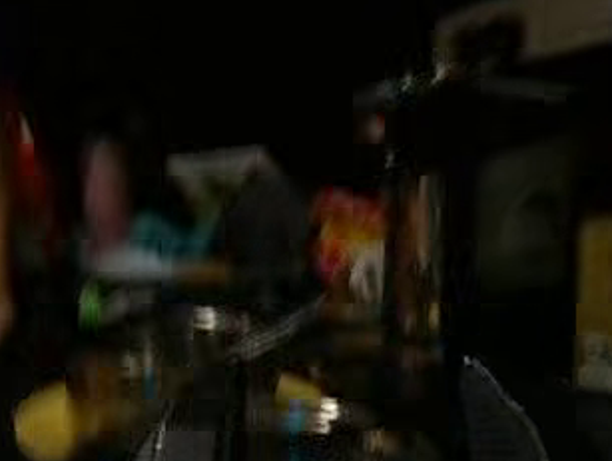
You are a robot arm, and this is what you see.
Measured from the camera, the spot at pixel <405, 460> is 38.2 centimetres away.
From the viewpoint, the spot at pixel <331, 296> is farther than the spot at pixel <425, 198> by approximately 31.0 centimetres.
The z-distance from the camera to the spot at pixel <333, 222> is 106.5 centimetres.
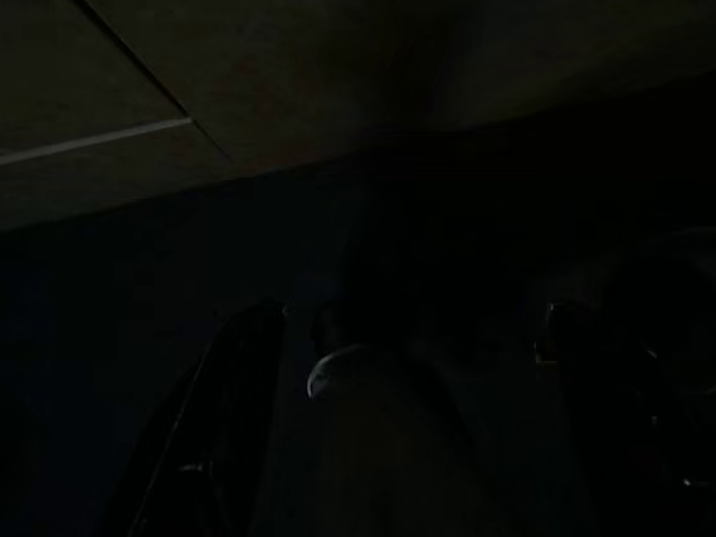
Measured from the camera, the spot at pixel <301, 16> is 31.3 centimetres away.
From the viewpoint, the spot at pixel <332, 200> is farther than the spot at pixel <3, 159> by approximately 20.8 centimetres.
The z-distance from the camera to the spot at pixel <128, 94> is 36.0 centimetres.
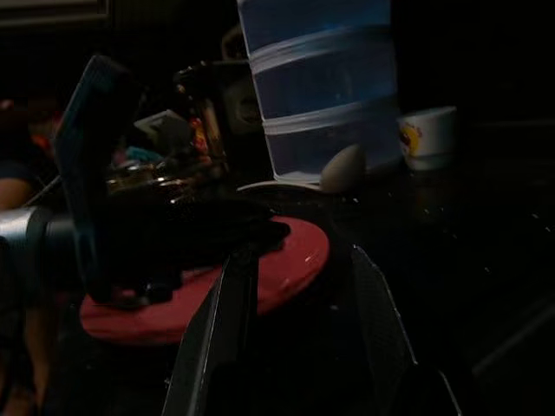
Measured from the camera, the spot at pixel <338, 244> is 34.3 centimetres away.
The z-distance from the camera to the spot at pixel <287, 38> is 57.5 centimetres.
